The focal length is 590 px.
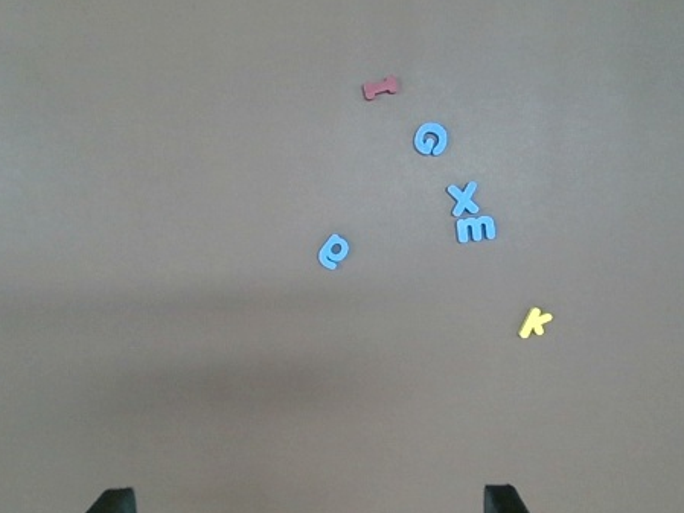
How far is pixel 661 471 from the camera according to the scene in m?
0.607

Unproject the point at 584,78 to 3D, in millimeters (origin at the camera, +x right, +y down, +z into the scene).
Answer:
(239, -175, 581)

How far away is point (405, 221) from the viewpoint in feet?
1.981

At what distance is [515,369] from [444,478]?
14.1 cm

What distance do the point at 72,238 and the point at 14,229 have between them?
0.204ft

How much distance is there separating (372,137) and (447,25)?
0.131 m

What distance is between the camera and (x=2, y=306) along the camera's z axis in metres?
0.628

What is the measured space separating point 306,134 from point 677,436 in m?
0.498

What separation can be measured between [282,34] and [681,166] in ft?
1.373

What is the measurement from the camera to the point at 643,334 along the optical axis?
1.963ft

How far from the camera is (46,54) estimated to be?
1.985ft

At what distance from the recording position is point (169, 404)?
63.0 centimetres

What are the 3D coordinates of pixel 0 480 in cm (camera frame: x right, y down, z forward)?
(-37.6, 24.7, 64.0)

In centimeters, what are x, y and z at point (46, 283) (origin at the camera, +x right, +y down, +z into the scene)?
(-31.3, 2.9, 62.5)

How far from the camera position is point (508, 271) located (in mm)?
602

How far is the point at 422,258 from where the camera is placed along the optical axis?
0.606m

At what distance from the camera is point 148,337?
0.625 meters

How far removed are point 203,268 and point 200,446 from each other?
19.4 centimetres
